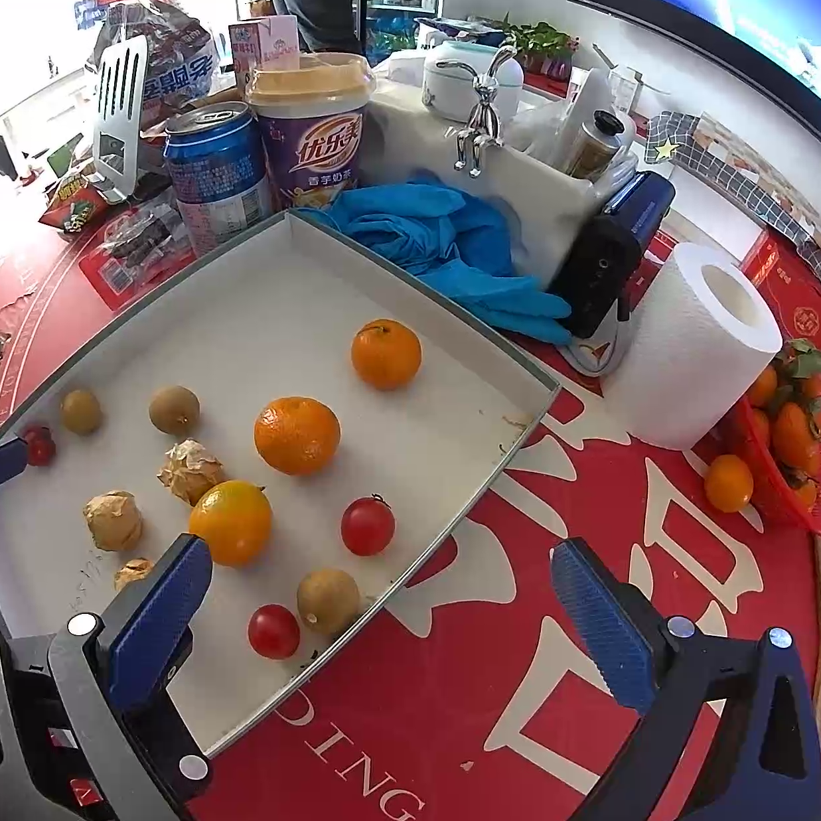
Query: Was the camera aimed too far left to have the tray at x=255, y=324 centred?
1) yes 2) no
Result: 2
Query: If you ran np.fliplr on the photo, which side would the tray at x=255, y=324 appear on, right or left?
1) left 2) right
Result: 2
